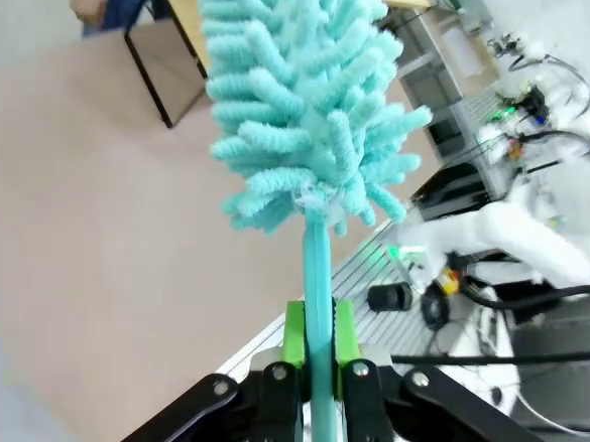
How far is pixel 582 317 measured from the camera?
2828 mm

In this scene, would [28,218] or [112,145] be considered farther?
[112,145]

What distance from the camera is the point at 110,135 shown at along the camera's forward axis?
50.9 centimetres

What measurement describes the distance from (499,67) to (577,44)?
0.974 metres

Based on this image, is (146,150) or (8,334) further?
(146,150)

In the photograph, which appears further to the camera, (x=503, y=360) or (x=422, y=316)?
(x=422, y=316)

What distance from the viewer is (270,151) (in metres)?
0.118

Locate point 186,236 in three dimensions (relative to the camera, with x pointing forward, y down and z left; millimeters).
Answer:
(560, 23, 172)

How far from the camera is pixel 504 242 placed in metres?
0.821

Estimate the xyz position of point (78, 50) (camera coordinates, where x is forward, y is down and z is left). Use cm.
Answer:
(48.7, -28.5, 35.9)

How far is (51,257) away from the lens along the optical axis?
42.5cm

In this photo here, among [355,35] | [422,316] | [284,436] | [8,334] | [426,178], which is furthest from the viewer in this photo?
[422,316]

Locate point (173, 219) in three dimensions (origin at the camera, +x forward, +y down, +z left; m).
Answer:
(0.552, -0.002, 0.189)

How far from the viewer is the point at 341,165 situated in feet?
0.362

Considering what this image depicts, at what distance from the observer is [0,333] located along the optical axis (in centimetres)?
35.5

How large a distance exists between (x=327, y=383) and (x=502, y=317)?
147.2 cm

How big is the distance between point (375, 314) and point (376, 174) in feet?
3.060

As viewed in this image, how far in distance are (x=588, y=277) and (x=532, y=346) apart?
10.476 ft

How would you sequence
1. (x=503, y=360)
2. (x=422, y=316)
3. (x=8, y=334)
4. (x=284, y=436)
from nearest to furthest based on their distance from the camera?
(x=284, y=436), (x=8, y=334), (x=503, y=360), (x=422, y=316)

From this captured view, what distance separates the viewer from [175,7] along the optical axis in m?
0.435

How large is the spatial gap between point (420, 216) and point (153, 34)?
99.8cm

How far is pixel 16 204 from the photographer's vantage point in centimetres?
40.2

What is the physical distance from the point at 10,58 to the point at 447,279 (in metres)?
1.288
